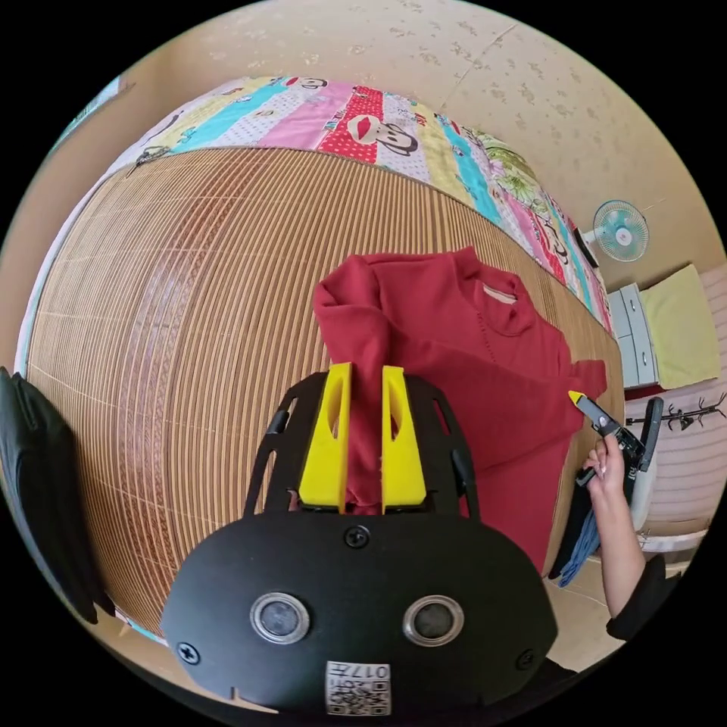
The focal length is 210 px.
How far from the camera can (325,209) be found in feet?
0.777

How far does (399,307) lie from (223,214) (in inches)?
10.18

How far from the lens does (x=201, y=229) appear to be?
0.179 metres

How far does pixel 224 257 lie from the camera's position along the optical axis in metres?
0.189

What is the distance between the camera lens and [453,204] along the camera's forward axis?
0.326 metres

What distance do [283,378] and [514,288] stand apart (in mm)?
395

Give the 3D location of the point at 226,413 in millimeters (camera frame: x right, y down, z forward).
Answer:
(-134, 39, 174)

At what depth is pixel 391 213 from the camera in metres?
0.270

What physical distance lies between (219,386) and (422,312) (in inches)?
9.43

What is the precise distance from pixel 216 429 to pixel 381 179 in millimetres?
429

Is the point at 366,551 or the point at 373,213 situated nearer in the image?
the point at 366,551

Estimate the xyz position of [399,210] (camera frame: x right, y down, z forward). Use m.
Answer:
(0.049, -0.250, 0.275)

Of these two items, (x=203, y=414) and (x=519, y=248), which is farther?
(x=519, y=248)

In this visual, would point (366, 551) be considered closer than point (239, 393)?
Yes

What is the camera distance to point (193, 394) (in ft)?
0.548

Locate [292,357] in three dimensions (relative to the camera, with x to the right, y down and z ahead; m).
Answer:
(-0.074, -0.014, 0.201)

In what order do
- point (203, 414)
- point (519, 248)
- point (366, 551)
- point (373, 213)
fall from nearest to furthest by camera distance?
point (366, 551)
point (203, 414)
point (373, 213)
point (519, 248)

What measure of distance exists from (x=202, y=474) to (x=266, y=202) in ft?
1.086

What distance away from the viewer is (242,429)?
17.7 centimetres

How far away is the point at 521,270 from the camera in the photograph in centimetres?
37.0

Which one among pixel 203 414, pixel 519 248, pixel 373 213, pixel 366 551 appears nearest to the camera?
pixel 366 551

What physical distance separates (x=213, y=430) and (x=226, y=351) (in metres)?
0.078

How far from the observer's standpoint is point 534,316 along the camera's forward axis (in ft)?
1.049
